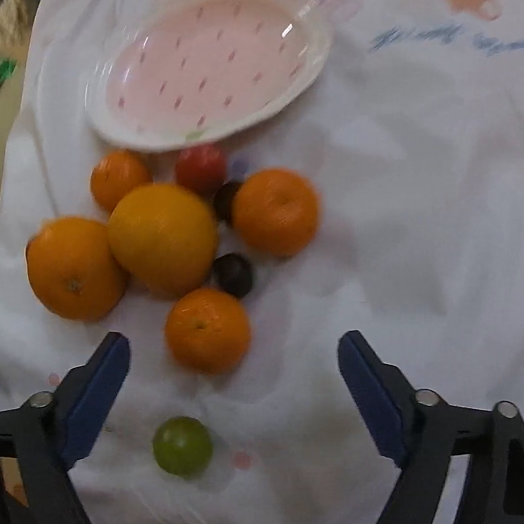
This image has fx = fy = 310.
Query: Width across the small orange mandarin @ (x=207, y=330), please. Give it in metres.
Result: 0.041 m
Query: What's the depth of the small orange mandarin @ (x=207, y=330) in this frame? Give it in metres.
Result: 0.137 m
